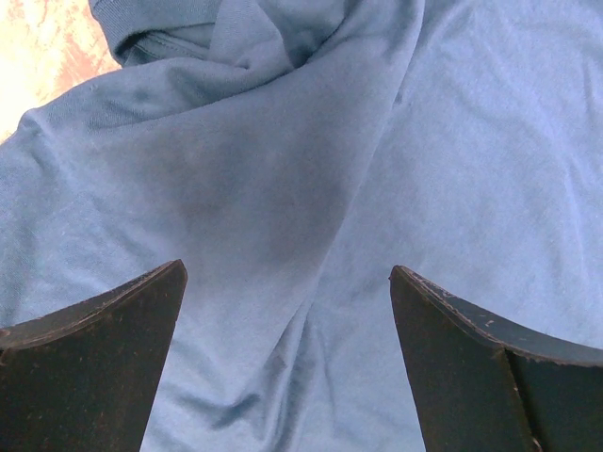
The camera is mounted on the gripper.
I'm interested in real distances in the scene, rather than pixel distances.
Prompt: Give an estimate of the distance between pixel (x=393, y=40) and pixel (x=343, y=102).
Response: Roughly 45 millimetres.

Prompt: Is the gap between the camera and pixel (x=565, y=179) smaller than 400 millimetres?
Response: yep

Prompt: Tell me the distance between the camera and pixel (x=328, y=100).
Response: 213 millimetres, roughly.

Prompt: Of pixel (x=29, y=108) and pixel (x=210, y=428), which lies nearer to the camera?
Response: Pixel (x=29, y=108), I think.

